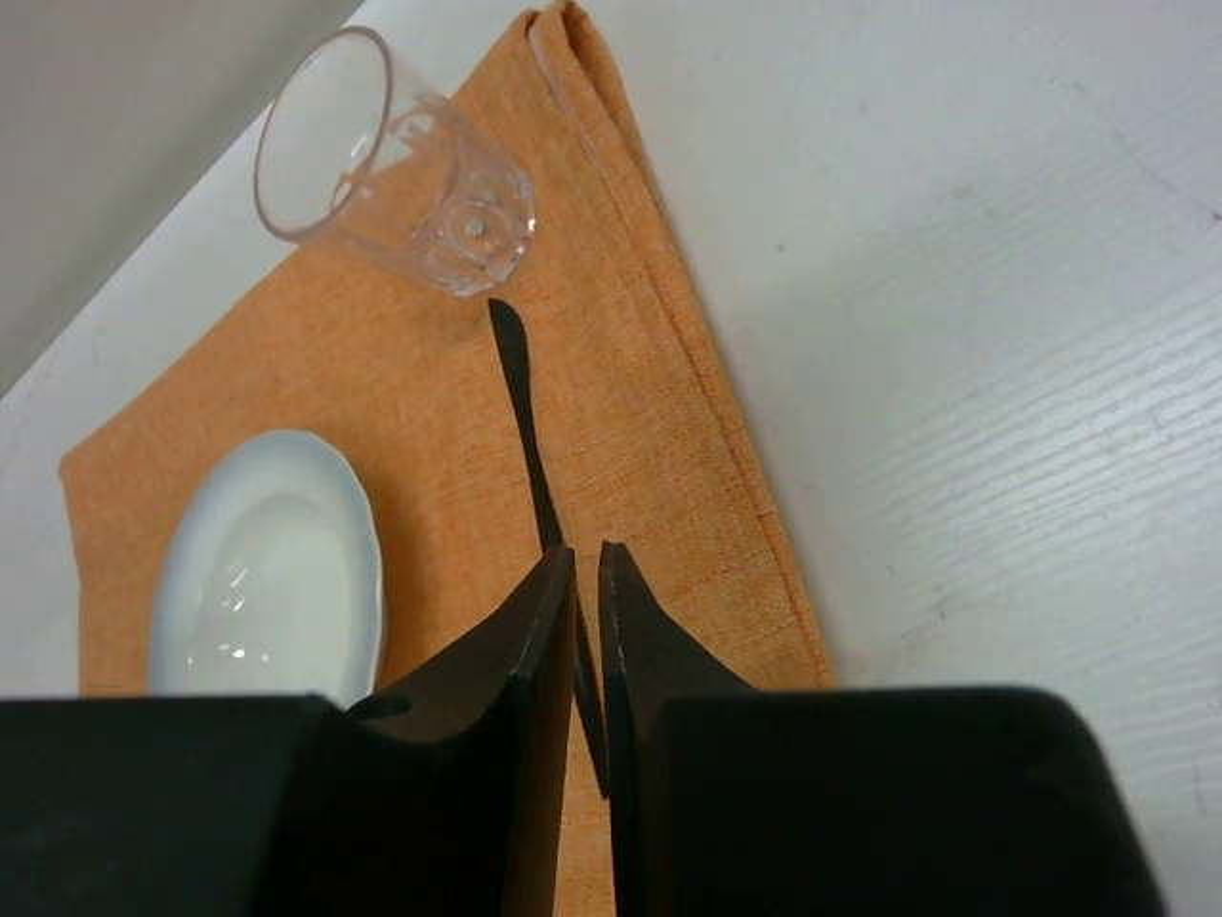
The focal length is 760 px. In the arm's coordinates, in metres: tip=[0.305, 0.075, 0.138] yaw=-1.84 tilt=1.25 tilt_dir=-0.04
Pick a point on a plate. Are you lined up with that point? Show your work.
Plate: at (270, 593)
Going straight down, the gripper lands at: (785, 607)
Gap right in the picture ≈ -0.267 m
Gap up in the picture ≈ 0.026 m
Picture right, in the arm's axes = (cos(yaw), sin(yaw)) = (cos(-1.84), sin(-1.84)) = (-0.266, -0.964)
Picture up, in the arm's axes = (-sin(yaw), cos(yaw)) = (0.964, -0.266)
Move = gap right · picture right + gap up · picture up = -0.267 · (-0.266, -0.964) + 0.026 · (0.964, -0.266) = (0.096, 0.250) m
Goal = tip + move = (0.305, 0.075) + (0.096, 0.250) = (0.401, 0.325) m
Length of the move = √(0.096² + 0.250²) = 0.268 m
Lined up (within 0.02 m)? 0.268 ≥ 0.02, so no
